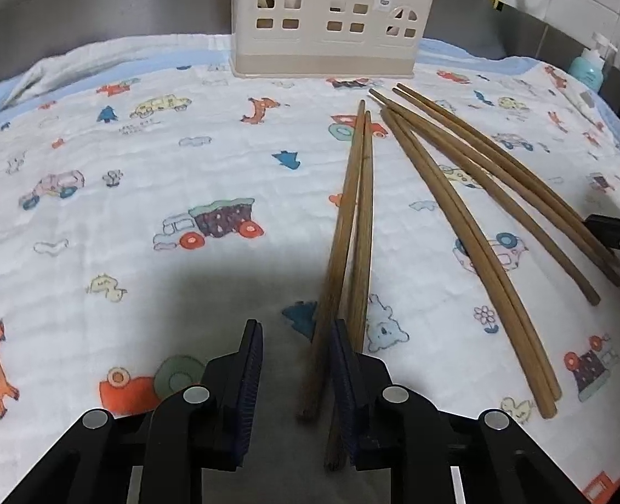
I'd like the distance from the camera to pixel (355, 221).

Looks like 17.6 cm.

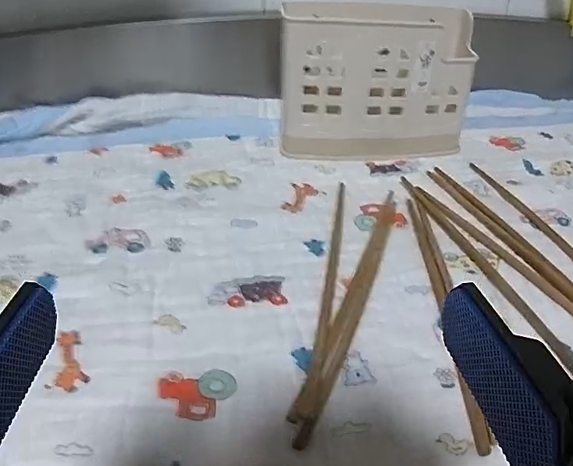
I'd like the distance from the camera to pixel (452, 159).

Looks like 48.1 cm.

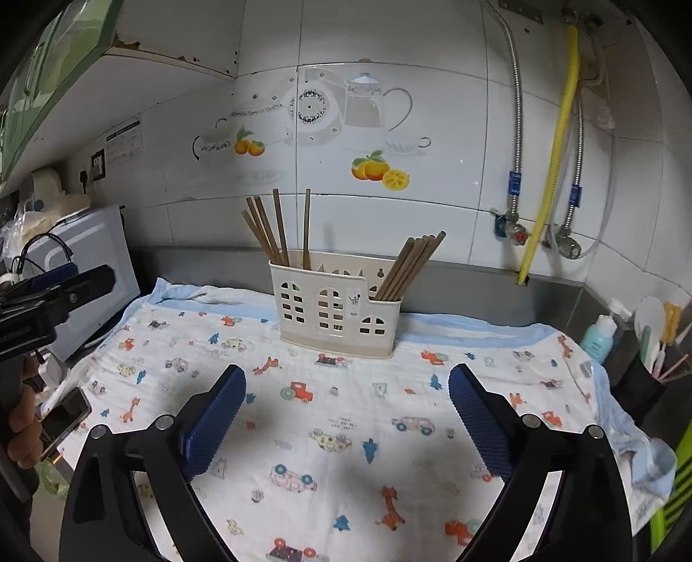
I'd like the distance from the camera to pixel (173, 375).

Looks like 34.8 cm.

